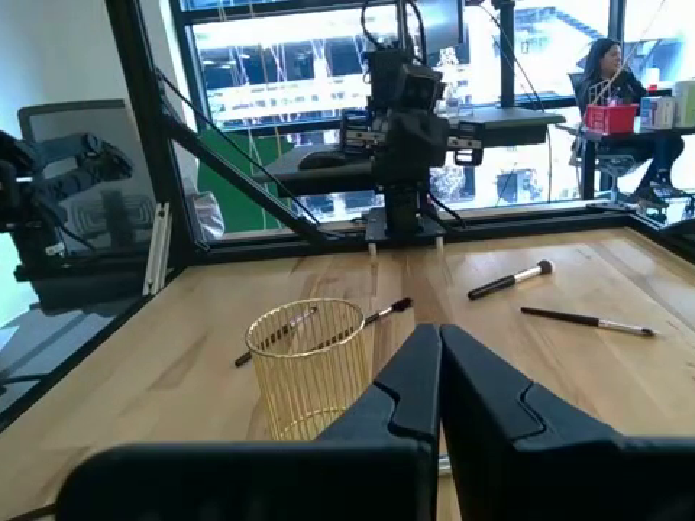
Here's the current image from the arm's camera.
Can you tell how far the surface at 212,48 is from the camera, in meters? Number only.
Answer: 3.27
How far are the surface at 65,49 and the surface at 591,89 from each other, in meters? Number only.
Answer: 2.87
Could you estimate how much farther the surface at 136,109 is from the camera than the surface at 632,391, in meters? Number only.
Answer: 0.34
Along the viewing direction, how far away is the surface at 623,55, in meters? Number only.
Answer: 2.79
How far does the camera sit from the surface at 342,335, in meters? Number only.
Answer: 0.34
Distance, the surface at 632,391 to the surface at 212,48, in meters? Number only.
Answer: 3.49
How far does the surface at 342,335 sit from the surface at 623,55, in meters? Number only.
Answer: 3.31
